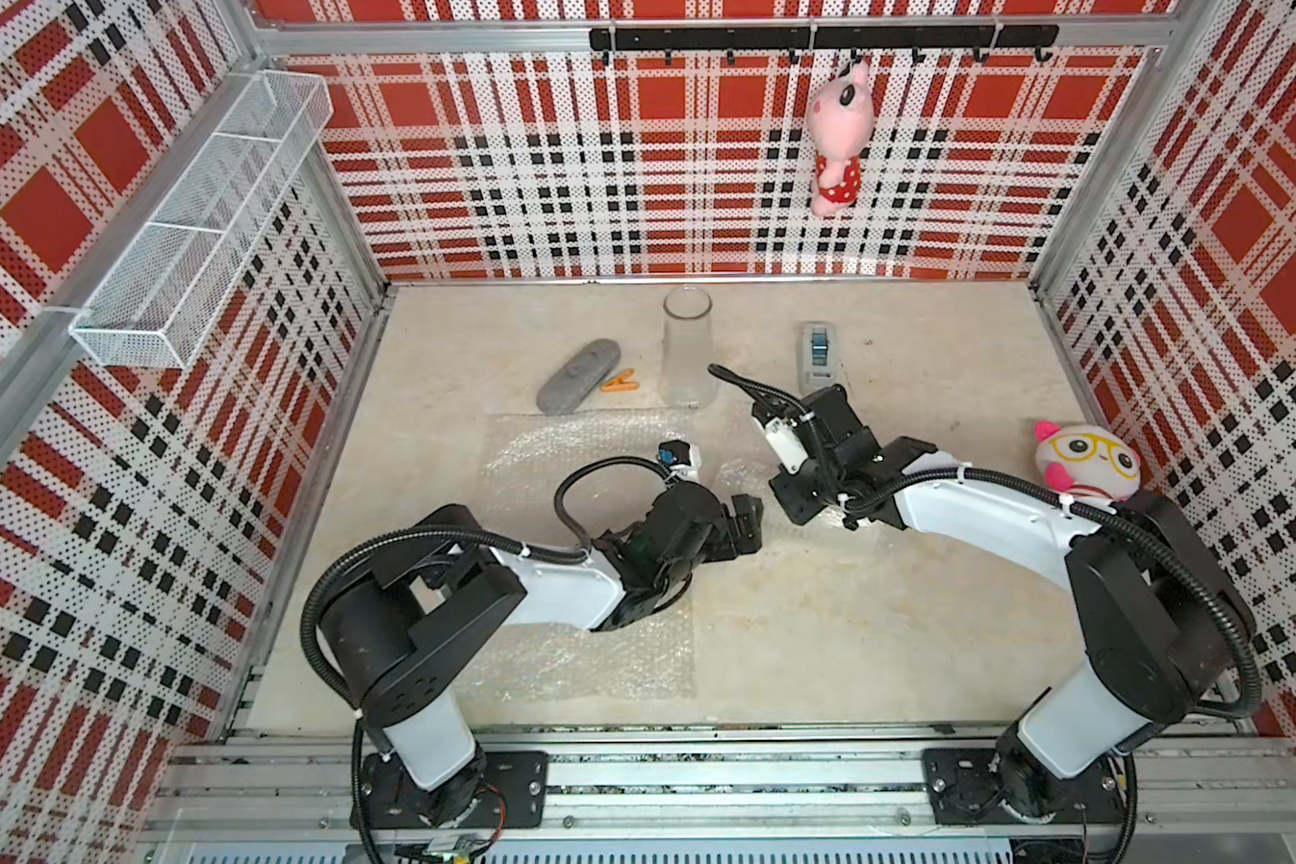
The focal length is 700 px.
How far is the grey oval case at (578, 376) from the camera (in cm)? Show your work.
Opposite edges: (543, 411), (614, 340)
Actual size ≈ 16.3 cm
Size in pixels = sqrt((614 - 543)^2 + (411 - 340)^2) = 100 px
Depth = focal length * actual size / size in pixels = 700 * 16.3 / 100 = 114.1 cm
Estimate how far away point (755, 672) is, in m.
0.836
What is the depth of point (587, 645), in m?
0.847
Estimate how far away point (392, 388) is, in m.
1.102
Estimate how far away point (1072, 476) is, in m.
0.912
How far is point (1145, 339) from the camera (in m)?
1.014
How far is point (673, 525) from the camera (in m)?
0.683
